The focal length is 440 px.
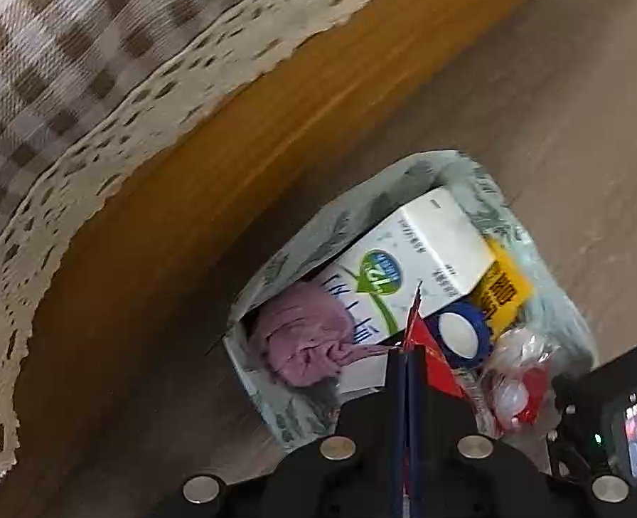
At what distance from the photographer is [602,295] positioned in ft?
1.900

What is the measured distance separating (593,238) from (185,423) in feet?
2.177

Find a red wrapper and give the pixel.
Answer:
(434, 352)

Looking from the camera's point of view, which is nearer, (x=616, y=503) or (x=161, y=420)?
(x=616, y=503)

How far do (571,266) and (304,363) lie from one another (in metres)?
0.461

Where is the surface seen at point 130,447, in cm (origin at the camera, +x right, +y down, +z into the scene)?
(-26.8, 25.2, 52.5)

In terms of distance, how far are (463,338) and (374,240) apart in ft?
0.368

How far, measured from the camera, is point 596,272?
23.13 inches

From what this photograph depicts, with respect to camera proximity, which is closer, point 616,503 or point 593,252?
point 616,503

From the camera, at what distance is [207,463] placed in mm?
529

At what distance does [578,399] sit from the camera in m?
0.192

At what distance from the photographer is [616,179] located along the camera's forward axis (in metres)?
0.608

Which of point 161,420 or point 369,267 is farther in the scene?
point 161,420

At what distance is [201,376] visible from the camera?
1.789ft

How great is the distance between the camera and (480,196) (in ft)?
1.118

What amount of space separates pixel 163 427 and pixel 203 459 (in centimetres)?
6.7

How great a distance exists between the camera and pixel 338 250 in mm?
359

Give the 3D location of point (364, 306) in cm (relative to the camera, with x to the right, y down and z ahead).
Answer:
(3.7, 3.9, 36.0)
